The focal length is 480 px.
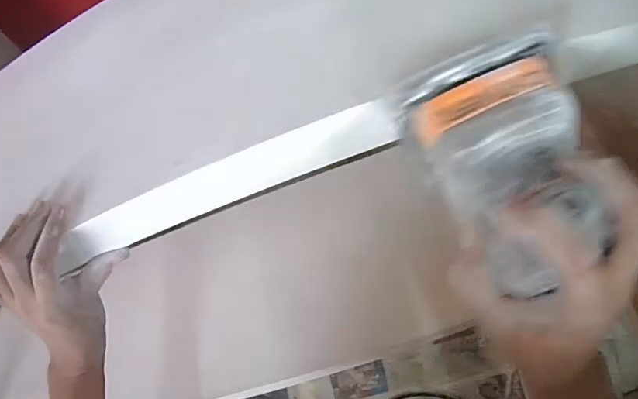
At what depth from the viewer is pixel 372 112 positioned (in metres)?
0.273

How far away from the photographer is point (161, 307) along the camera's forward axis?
874 mm

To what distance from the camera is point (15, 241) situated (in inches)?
11.81

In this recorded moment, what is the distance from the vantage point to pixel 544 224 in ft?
0.617

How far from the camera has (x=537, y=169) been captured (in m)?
0.223

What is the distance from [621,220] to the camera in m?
0.195

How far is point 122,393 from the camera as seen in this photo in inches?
32.86

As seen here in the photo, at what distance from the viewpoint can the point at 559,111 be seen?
21.9cm

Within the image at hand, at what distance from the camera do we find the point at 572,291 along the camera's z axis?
0.618 feet
